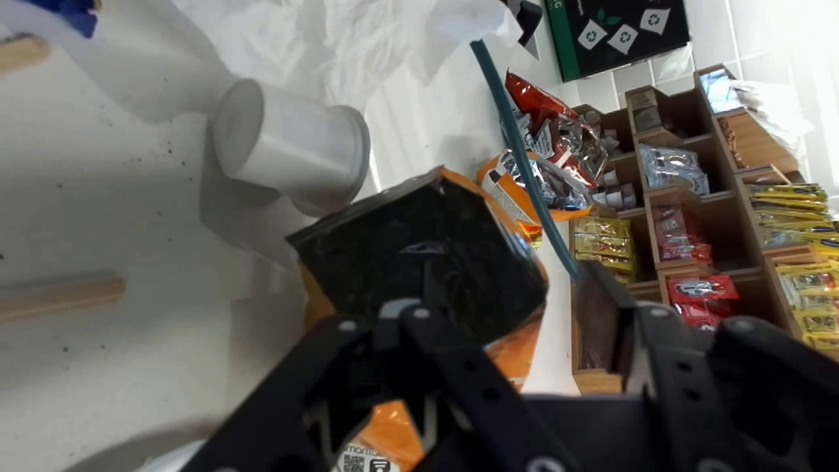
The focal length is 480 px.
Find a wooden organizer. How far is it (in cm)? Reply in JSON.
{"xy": [596, 382], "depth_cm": 66.5}
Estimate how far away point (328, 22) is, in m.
0.19
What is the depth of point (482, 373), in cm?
9.4
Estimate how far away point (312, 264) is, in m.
0.16
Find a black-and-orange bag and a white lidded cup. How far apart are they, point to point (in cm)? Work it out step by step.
Black-and-orange bag: at (472, 271), depth ~ 16.4 cm
White lidded cup: at (291, 140), depth ~ 17.0 cm
Difference across the image ~ 7.8 cm
Depth difference = 17.0 - 16.4 = 0.6 cm
Straight-line distance = sqrt(difference across the image**2 + depth difference**2) = sqrt(7.8**2 + 0.6**2) = 7.8 cm
